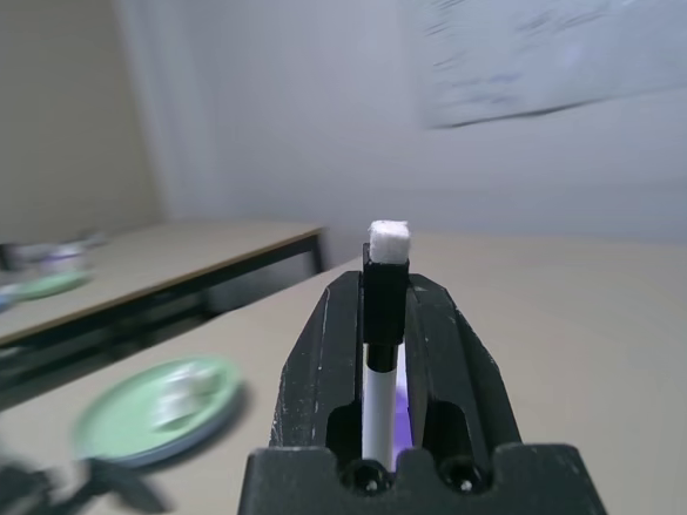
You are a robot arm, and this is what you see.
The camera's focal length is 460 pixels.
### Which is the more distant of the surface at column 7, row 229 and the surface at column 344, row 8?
surface at column 7, row 229

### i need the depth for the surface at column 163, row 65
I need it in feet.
9.0

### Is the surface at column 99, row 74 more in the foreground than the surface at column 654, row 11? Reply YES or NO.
NO

